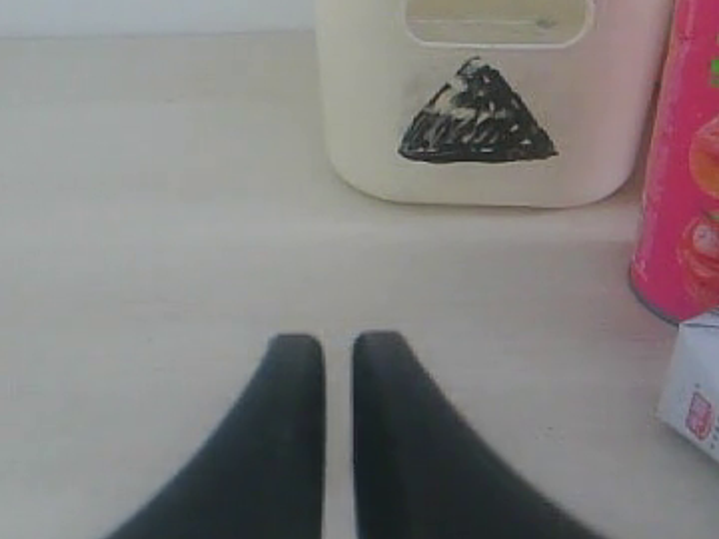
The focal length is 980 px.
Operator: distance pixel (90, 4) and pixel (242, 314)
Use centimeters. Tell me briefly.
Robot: Around 34.8 cm.
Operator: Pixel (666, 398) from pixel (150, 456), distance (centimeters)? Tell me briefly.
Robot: ~19.1 cm
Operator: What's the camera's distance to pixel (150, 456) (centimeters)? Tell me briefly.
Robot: Approximately 37.2 cm.
